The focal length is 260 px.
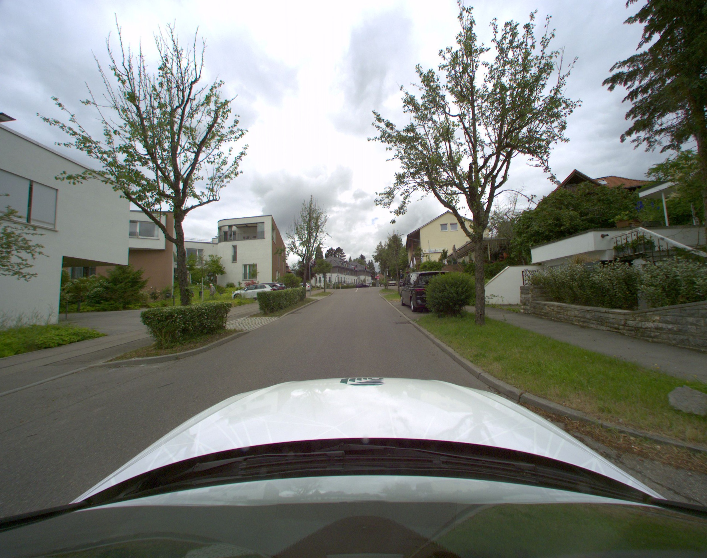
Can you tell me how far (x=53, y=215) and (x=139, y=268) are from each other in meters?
16.6

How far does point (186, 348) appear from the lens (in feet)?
20.4

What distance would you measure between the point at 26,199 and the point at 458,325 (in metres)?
17.3

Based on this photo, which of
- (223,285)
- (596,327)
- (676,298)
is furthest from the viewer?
(223,285)

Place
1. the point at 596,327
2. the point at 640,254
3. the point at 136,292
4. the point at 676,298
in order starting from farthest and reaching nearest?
1. the point at 136,292
2. the point at 640,254
3. the point at 596,327
4. the point at 676,298

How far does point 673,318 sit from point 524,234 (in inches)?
499

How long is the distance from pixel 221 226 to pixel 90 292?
21.2 metres

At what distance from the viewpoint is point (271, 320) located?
455 inches

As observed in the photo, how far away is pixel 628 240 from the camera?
1045 centimetres

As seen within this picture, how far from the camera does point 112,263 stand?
1456cm

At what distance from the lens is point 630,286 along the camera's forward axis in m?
6.78

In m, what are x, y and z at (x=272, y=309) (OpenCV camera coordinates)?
(-4.54, 1.66, 13.91)

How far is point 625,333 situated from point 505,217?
19535mm

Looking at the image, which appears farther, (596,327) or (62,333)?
(62,333)

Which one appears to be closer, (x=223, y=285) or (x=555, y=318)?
(x=555, y=318)

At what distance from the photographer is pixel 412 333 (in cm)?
768

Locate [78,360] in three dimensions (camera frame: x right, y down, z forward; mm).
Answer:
(-6326, 1861, 5977)

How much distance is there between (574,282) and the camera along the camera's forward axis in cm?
828

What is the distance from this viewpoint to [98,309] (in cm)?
1984

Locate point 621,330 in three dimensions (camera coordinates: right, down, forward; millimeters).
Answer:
(6419, 1273, 6449)

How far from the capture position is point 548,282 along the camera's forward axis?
375 inches

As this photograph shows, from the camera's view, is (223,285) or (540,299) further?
(223,285)

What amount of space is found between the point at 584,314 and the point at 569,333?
1615 mm
